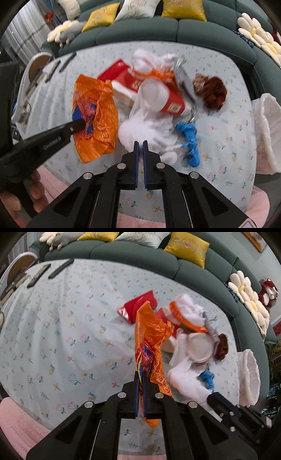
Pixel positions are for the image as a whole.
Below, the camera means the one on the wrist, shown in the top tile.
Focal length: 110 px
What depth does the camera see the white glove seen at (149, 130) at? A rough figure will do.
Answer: ~18 cm.
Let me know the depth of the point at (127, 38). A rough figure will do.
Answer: ~67 cm.
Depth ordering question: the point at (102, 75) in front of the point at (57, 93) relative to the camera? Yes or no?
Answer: Yes.
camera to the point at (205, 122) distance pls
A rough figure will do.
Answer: ~20 cm.
